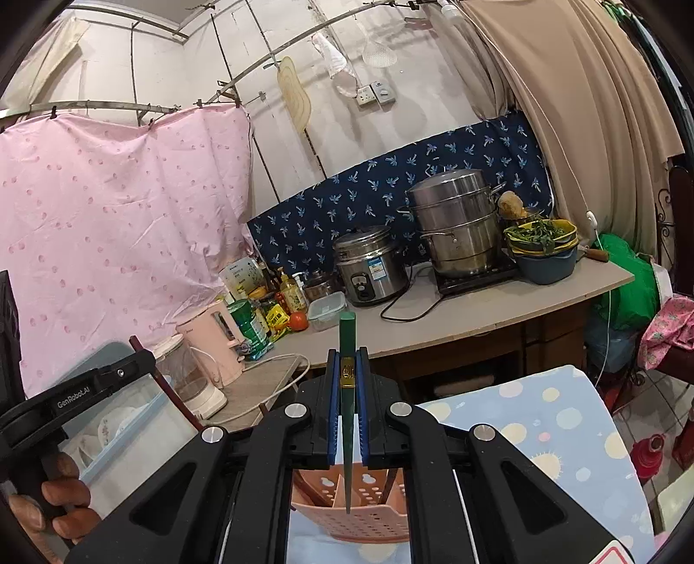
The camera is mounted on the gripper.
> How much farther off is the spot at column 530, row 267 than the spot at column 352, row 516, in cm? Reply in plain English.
It's 42.9 centimeters deeper.
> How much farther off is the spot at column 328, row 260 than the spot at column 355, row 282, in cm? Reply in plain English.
It's 34.2 centimeters deeper.
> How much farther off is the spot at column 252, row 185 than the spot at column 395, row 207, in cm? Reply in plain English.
It's 21.1 centimeters deeper.
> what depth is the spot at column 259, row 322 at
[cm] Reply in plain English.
Depth: 95.9 centimeters.
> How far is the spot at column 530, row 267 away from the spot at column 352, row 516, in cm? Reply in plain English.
About 74.6 centimeters, straight-line.
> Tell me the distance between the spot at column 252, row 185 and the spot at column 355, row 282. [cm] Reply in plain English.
Estimated: 85.1 centimeters.
